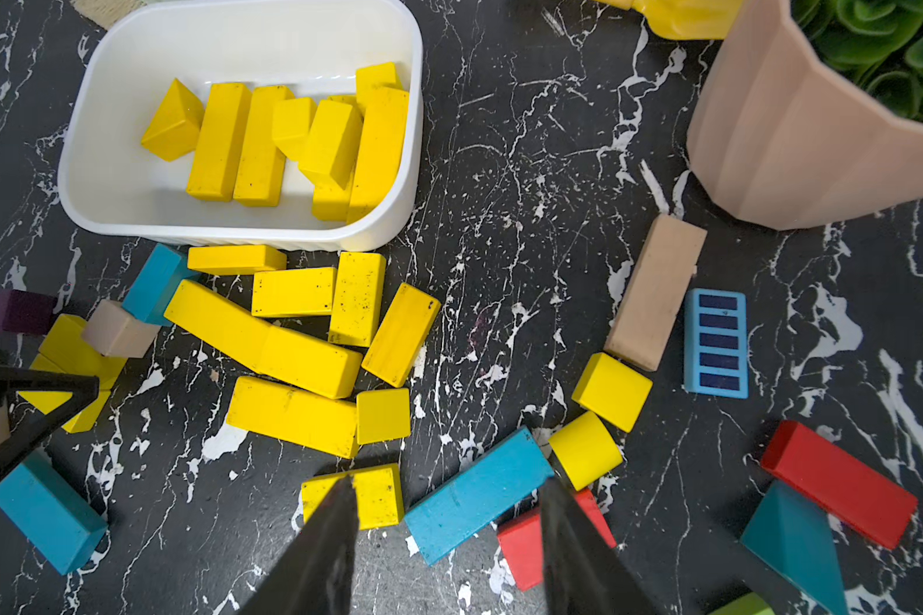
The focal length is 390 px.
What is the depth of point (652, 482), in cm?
23.3
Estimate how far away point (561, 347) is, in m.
0.257
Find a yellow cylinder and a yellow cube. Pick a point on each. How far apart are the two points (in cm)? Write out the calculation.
Yellow cylinder: at (586, 450), depth ≈ 21.7 cm
Yellow cube: at (612, 392), depth ≈ 21.9 cm
Offset across the image ≈ 3.3 cm
Depth offset = 21.9 - 21.7 = 0.2 cm
Total distance = √(offset across the image² + depth offset²) = √(3.3² + 0.2²) = 3.3 cm
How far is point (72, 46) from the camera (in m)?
0.380
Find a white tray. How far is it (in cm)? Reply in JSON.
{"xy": [246, 11], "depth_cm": 27.8}
